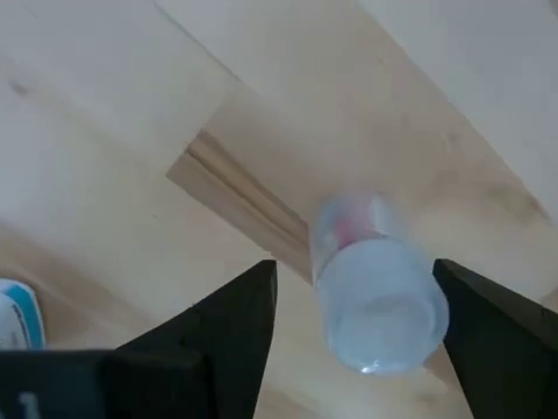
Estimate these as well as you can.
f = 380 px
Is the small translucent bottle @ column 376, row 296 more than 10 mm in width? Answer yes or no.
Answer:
Yes
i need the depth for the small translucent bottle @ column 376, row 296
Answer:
8.0 cm
